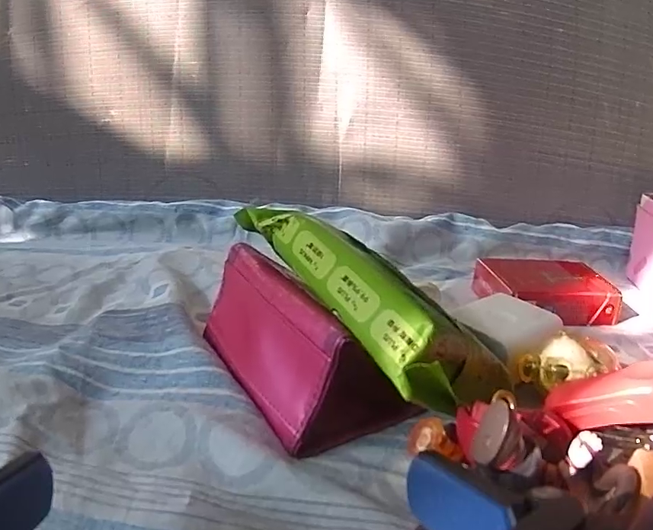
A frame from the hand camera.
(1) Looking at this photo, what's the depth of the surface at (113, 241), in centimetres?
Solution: 42.4 cm.
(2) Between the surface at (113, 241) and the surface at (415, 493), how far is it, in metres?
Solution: 0.359 m.
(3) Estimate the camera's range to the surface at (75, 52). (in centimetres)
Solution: 41.2 cm.
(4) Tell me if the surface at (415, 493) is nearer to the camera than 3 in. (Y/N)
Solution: N.
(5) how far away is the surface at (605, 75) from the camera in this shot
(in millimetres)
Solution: 423 mm.
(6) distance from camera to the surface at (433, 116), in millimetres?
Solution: 440 mm.
